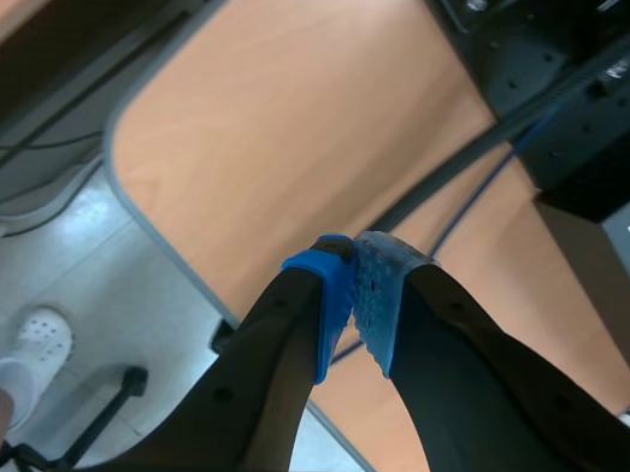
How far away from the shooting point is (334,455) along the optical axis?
1.27 metres

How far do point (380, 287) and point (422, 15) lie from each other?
258 mm

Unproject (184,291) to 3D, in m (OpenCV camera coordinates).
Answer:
(-0.298, 0.129, 1.085)

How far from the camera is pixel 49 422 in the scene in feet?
3.70

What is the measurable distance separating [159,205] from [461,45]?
22.9 cm

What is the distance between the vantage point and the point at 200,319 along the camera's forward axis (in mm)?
1107

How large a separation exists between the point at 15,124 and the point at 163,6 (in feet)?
0.62

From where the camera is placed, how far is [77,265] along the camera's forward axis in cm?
104.1

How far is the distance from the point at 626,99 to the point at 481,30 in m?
0.12

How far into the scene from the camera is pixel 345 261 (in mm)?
120

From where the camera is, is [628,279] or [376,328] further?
[628,279]

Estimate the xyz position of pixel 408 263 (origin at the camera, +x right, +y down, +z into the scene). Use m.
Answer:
(0.021, 0.006, 0.109)

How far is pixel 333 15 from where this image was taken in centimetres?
30.4

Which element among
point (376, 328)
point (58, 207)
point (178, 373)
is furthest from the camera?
point (178, 373)

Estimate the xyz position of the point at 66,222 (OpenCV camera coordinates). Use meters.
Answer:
(-0.537, -0.030, 1.016)

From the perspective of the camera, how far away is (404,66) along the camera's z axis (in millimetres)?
319

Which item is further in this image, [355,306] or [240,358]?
[355,306]

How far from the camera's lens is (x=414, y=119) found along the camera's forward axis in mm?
329

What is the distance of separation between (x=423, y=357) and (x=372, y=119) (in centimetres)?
25.3

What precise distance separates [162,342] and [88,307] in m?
0.18

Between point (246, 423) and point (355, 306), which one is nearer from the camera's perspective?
point (246, 423)

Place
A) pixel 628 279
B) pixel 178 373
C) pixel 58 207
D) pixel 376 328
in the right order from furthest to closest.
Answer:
pixel 178 373, pixel 58 207, pixel 628 279, pixel 376 328

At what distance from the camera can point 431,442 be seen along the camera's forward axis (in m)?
0.09
